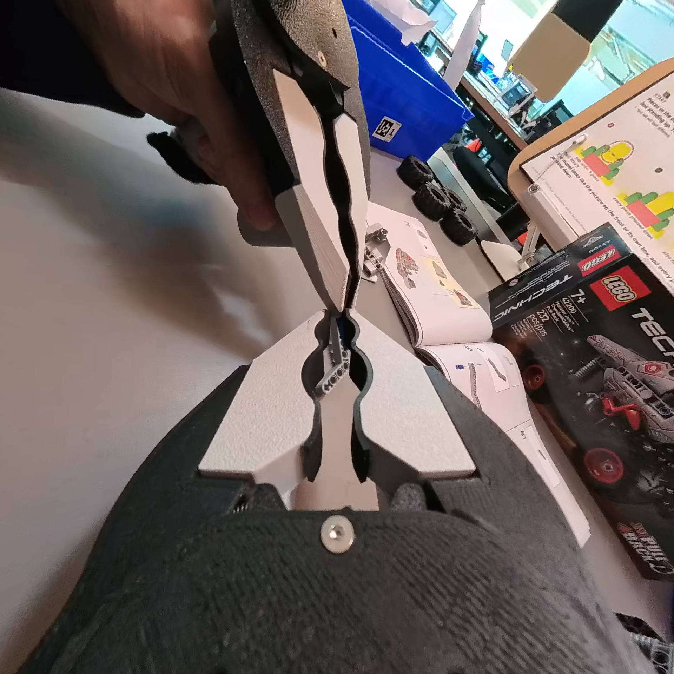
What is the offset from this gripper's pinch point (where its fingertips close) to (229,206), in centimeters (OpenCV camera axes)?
(-8.3, -8.7, 6.7)

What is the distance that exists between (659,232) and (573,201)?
0.10 meters

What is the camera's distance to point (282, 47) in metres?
0.11

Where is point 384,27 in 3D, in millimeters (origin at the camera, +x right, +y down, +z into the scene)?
(80, -523, 478)

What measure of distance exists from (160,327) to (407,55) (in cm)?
68.0

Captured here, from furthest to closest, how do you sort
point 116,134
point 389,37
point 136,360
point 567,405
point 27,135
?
point 389,37, point 567,405, point 116,134, point 27,135, point 136,360

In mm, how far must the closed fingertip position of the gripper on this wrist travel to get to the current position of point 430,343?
140

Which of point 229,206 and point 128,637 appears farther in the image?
point 229,206

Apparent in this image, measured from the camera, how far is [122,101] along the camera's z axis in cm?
15.1

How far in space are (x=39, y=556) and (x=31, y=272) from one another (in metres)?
0.12

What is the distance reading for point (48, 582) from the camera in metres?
0.09

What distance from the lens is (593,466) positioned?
0.28m

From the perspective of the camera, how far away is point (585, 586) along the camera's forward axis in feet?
0.15

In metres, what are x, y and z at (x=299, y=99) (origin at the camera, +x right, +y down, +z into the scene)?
(-0.015, -0.098, 0.117)

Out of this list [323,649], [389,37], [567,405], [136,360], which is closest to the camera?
[323,649]

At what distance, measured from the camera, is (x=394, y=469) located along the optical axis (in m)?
0.07

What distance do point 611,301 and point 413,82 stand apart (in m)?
0.35

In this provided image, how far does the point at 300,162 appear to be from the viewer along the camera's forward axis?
0.12 meters

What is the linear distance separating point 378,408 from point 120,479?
11.0 cm

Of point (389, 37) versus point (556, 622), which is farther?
point (389, 37)

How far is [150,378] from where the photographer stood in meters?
0.14

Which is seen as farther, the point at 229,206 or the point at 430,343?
the point at 430,343

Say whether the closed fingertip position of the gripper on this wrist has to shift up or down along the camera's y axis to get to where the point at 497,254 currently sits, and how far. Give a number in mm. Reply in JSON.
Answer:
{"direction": "up", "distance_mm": 131}

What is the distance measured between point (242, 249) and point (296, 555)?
197 millimetres

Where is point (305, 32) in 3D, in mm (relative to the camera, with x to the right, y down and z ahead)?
(-13, -125, 116)

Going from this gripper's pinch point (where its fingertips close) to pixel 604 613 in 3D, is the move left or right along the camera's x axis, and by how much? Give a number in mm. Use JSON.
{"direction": "right", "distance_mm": 42}

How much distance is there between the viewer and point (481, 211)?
23.70 inches
